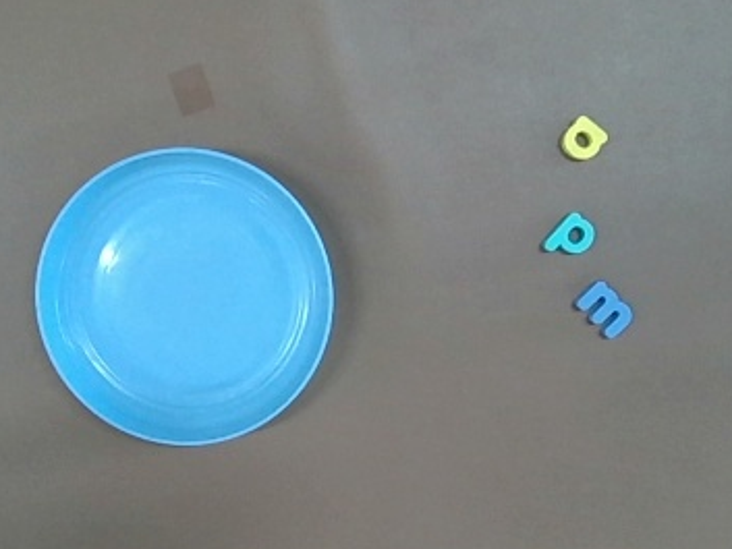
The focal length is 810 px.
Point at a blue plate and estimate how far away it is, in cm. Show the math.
Position in the image: (185, 295)
Edge pixels: (78, 190), (291, 403)
Size in pixels = sqrt((291 - 78)^2 + (403 - 190)^2) = 301 px
True size ≈ 19.9 cm
Distance from the camera = focal length * true size / size in pixels = 810 * 19.9 / 301 = 53.6 cm
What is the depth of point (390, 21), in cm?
53.2
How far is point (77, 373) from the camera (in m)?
0.546
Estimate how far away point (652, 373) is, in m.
0.555
